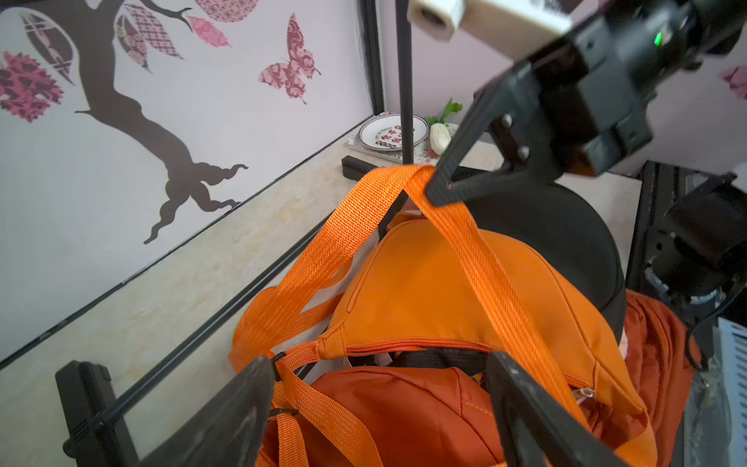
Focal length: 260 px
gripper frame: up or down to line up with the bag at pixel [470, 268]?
Down

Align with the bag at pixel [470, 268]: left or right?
Right

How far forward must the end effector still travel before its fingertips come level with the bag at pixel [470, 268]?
~3.7 in

